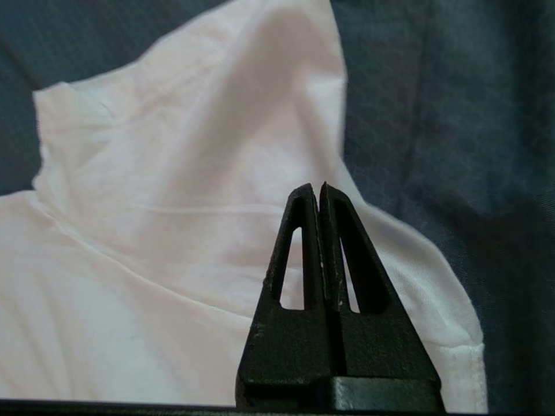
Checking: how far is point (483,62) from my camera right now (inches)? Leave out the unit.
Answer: 5.2
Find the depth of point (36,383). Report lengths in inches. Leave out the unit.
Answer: 9.2
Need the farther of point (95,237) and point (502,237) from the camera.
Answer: point (95,237)
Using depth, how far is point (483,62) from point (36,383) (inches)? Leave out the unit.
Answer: 11.7
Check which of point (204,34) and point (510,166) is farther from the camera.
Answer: point (204,34)
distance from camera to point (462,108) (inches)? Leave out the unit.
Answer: 5.3
